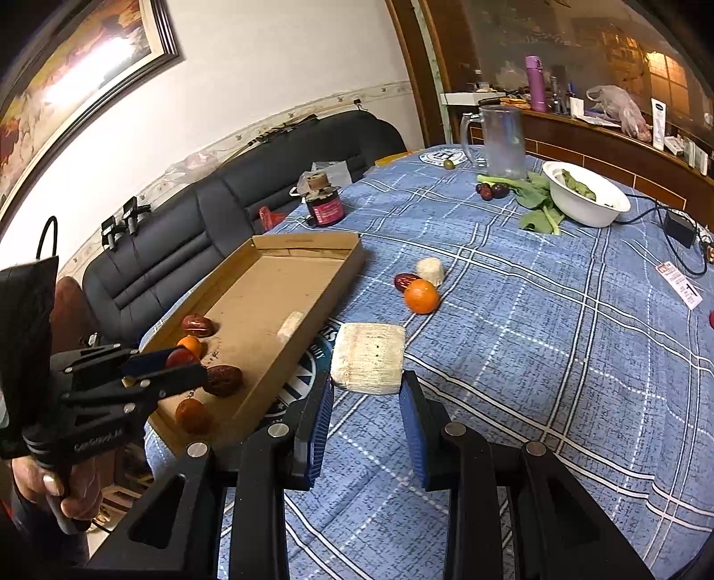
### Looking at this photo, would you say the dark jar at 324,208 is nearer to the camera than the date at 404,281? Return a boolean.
false

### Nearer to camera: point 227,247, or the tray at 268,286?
the tray at 268,286

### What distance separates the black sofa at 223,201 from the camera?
102.7 centimeters

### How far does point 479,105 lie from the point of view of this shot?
83.5 centimeters

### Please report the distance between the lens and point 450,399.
19.3 centimeters

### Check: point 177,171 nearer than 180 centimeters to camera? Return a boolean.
true

